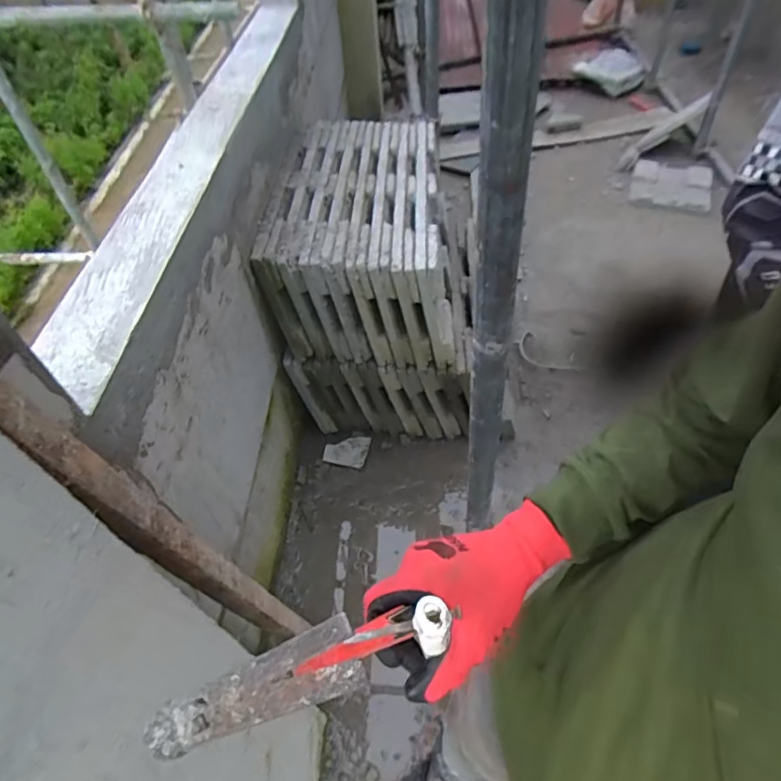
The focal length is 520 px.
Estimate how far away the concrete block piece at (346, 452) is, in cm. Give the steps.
Opposite edges: (323, 452), (368, 452)
Real size ≈ 14.8 cm
Size in the image = 368 - 323 = 45 px
Distance = focal length × real size / size in the image = 520 × 14.8 / 45 = 171.0 cm
